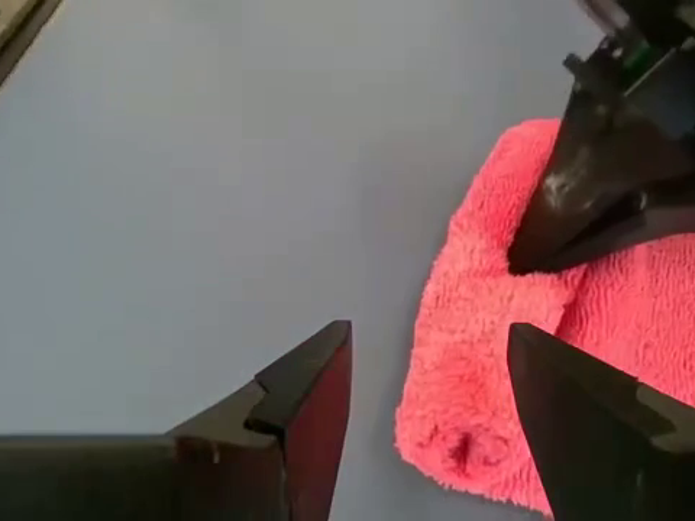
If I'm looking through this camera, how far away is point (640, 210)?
roughly 149 mm
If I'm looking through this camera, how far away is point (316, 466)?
roughly 74 mm
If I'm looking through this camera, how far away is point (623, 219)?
roughly 153 mm
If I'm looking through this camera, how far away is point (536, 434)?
roughly 86 mm
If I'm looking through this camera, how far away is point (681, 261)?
roughly 196 mm
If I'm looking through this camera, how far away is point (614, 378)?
roughly 72 mm
